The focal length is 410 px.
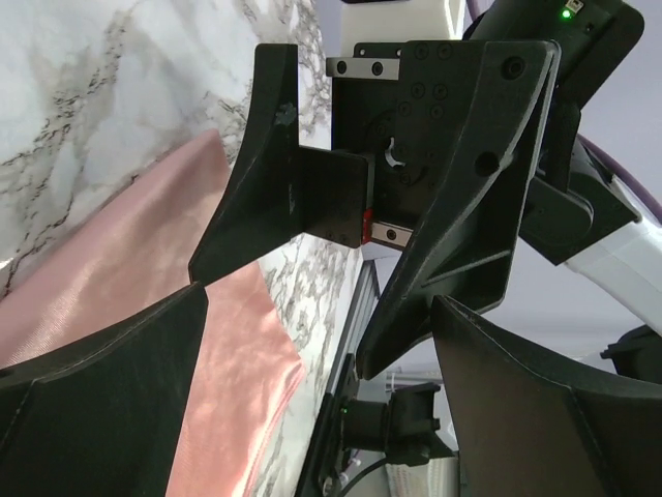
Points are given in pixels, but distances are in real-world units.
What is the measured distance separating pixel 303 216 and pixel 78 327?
124 millimetres

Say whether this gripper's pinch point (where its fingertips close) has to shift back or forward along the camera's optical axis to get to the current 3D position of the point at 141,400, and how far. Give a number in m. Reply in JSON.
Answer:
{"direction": "back", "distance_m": 0.049}

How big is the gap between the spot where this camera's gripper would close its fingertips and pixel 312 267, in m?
0.329

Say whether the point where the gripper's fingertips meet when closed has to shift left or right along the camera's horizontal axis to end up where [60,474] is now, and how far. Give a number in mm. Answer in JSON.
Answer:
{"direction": "left", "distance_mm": 43}

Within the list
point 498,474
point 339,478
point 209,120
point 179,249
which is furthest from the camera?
point 339,478

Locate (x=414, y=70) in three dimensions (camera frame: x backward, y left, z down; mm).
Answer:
(-168, -34, -76)

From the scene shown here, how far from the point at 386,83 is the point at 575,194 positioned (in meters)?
0.140

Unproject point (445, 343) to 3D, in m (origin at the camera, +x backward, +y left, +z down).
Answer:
(-0.129, -0.036, 0.029)

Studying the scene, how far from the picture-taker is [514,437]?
0.080 m

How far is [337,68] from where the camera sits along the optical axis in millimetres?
197

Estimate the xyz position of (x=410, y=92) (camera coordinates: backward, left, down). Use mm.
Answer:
(-173, -33, -69)

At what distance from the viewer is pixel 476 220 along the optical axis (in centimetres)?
16.3

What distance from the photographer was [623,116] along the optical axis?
1.756 feet

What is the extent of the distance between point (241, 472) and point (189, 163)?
23.2 cm

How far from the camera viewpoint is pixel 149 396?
105 millimetres

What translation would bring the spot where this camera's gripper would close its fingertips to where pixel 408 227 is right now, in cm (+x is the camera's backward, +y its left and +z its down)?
(-5.9, -4.4, -3.2)

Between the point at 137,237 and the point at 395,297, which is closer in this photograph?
the point at 395,297

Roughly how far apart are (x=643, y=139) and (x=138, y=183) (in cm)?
62.7

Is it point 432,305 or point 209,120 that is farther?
point 209,120

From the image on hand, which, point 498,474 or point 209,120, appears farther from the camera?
point 209,120

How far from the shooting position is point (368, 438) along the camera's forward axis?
51.1cm

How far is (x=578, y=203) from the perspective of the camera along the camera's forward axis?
0.234 meters

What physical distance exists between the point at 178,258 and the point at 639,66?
591 millimetres

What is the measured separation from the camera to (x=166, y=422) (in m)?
0.115

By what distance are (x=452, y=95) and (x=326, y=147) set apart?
1.258ft

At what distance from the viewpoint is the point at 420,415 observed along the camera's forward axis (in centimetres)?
48.6

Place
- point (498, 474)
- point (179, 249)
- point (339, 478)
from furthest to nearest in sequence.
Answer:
point (339, 478) > point (179, 249) > point (498, 474)
